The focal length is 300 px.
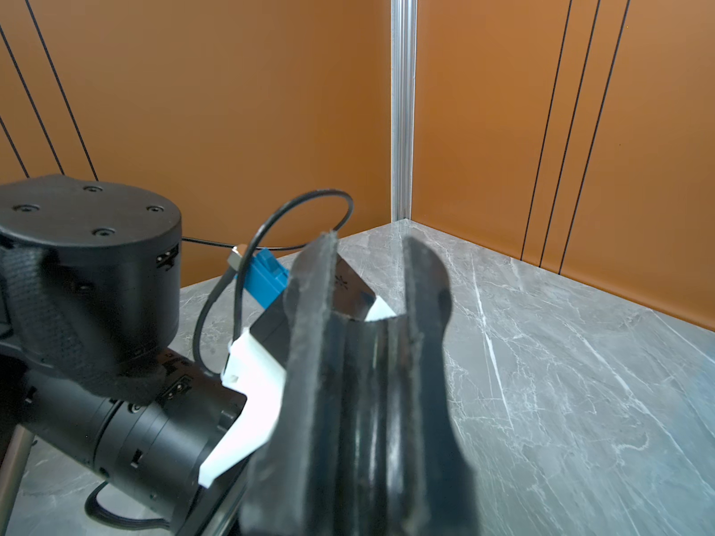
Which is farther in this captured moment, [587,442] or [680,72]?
[680,72]

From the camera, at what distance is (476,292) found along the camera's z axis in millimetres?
483

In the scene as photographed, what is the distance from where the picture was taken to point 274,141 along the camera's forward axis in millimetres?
597

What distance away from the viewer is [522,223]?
0.585 meters

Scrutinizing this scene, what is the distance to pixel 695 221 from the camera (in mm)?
393

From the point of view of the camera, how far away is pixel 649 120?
0.400 m

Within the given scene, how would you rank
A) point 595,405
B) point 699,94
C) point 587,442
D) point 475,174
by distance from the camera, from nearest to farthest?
point 587,442, point 595,405, point 699,94, point 475,174

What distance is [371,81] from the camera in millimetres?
675

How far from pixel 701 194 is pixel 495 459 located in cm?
42.5

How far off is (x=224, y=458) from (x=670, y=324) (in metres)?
0.542

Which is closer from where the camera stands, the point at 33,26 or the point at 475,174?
the point at 33,26

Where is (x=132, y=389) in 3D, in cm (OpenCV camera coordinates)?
(-9.5, 4.8, 13.0)

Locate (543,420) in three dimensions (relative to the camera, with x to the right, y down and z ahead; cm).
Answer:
(17.8, 13.6, 28.8)

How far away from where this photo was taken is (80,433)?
0.130m

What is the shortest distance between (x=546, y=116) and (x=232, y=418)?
602 millimetres

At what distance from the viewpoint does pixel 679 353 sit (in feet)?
1.155

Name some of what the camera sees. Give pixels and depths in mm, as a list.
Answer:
- pole [403,116]: 733 mm

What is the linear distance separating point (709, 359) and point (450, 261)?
34.8 centimetres
